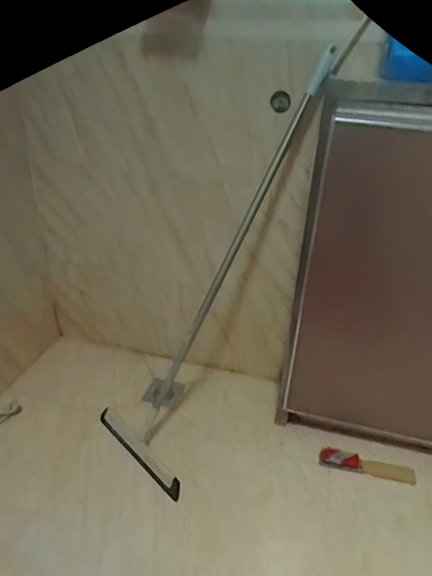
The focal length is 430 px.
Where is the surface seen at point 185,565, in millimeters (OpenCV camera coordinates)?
(-60, 544, 841)

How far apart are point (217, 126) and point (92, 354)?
770 mm

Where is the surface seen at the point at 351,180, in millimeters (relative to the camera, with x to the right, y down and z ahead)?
(254, -202, 808)

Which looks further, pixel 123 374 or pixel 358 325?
pixel 123 374

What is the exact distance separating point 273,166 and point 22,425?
0.89 m

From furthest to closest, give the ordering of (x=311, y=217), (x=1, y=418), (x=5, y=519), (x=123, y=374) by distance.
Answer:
(x=123, y=374) > (x=1, y=418) > (x=5, y=519) > (x=311, y=217)

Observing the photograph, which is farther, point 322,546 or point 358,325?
point 358,325

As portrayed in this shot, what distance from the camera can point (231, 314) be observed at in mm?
1161

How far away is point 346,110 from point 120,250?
69.5 centimetres

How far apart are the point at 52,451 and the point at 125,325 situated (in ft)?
1.42

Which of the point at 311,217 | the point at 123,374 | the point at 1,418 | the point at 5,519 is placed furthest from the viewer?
the point at 123,374

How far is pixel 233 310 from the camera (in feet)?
3.78

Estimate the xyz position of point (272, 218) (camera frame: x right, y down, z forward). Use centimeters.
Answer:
(13.7, -16.7, 102.9)

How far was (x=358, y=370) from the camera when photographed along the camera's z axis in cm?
100.8

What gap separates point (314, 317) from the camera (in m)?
0.94

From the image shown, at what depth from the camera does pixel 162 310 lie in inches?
48.53

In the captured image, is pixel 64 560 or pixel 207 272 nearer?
pixel 64 560

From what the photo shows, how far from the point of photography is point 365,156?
0.79m

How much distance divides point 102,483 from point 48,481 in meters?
0.14

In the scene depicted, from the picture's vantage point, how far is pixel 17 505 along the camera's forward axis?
968mm

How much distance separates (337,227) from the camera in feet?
2.79

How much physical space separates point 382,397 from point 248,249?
0.48 m

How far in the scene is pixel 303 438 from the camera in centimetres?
105.1
